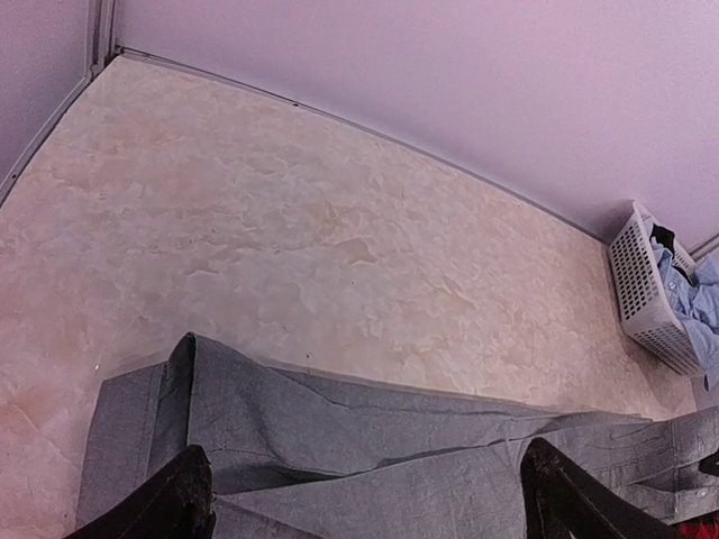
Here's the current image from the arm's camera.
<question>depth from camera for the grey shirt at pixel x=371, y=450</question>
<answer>0.280 metres</answer>
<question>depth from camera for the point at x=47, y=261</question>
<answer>0.241 metres</answer>
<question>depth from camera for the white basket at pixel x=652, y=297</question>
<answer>0.481 metres</answer>
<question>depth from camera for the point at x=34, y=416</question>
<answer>0.189 metres</answer>
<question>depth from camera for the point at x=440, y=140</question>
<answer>0.533 metres</answer>
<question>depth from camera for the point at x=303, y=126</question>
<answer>0.440 metres</answer>
